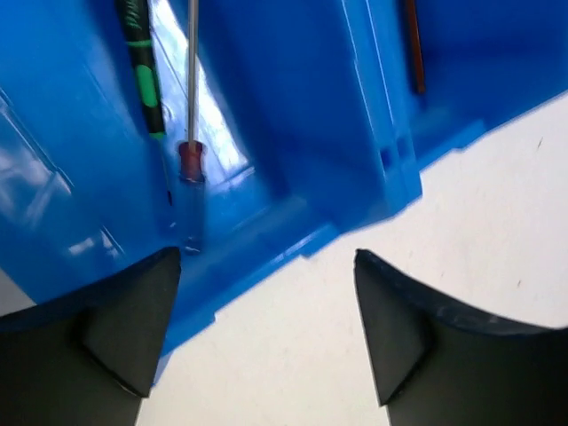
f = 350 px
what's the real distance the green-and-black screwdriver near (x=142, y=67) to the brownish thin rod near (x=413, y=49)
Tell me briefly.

They're about 21.5 cm apart.

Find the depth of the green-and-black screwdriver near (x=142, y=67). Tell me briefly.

19.4 cm, roughly.

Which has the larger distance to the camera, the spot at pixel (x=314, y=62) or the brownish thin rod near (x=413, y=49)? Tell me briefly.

The brownish thin rod near (x=413, y=49) is more distant.

